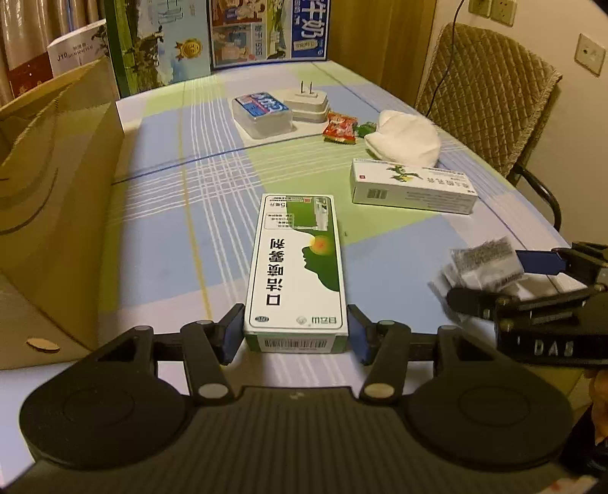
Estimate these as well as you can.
Prompt: How much jaw opening does the green-and-white carton at pixel (296, 266) require?
Response: Around 5.4 centimeters.

Prompt: As seen in the photo, which lies farther from the camera: the green-and-white carton at pixel (296, 266) or the white carton at pixel (412, 188)?
Response: The white carton.

Prompt: Estimate the real-world distance between the green-and-white carton at pixel (296, 266) and the white carton at pixel (412, 188).
Response: Around 14.4 centimeters.

